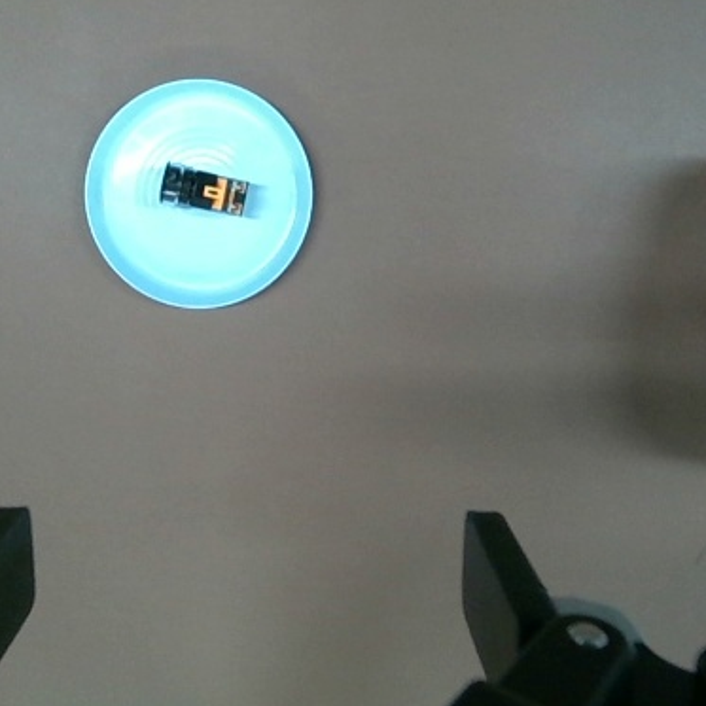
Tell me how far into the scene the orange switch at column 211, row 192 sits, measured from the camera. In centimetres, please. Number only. 57.5
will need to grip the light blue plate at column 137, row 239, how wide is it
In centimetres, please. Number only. 19.0
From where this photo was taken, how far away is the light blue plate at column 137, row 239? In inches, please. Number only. 24.2
